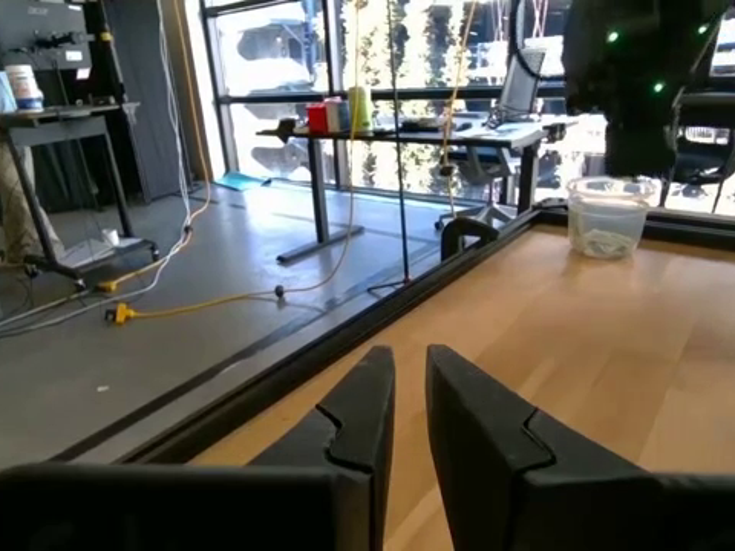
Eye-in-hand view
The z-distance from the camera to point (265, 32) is 4.0 metres.
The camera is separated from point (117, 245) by 2.8 metres.
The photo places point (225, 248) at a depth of 3.2 metres.
